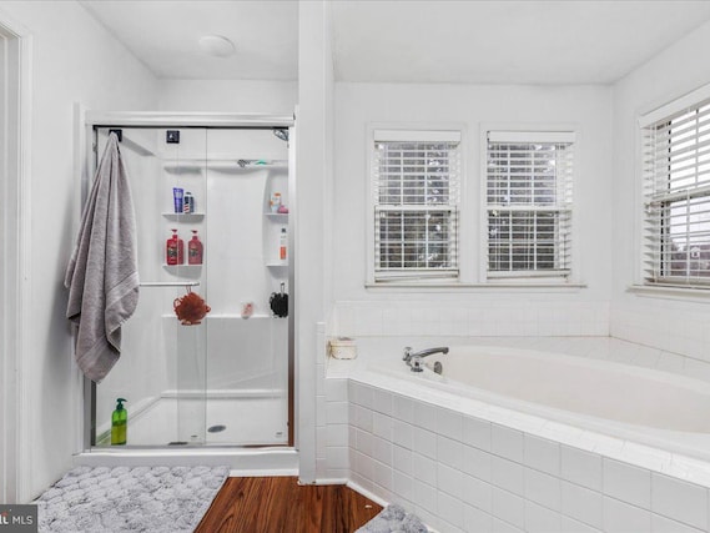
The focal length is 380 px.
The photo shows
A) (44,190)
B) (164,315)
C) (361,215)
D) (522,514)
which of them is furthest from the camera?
(361,215)

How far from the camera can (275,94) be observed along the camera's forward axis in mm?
2866

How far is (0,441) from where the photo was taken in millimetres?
1549

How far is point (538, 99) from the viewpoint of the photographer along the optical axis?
278cm

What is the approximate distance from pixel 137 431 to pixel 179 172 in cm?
136

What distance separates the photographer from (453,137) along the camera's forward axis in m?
2.77

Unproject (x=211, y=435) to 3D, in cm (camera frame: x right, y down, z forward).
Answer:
(-74, 87, 197)

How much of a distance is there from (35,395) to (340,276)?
1769 millimetres

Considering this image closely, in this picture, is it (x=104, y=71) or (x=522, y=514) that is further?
(x=104, y=71)

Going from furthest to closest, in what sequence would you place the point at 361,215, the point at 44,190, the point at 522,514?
the point at 361,215 > the point at 44,190 > the point at 522,514

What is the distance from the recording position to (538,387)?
85.8 inches

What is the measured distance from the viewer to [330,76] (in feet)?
7.29

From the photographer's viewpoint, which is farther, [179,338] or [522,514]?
[179,338]

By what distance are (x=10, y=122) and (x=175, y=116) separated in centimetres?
65

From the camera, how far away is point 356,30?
2.16m

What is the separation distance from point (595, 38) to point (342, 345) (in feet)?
7.49

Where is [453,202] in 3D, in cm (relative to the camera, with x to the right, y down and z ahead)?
(71, -46, 279)

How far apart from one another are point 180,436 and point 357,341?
116 cm

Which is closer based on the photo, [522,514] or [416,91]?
[522,514]

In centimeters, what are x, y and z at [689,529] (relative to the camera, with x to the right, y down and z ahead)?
(80, 63, 92)

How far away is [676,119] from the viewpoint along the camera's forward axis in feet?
7.54

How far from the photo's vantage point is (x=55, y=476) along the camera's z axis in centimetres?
175

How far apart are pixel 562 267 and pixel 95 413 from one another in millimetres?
3069
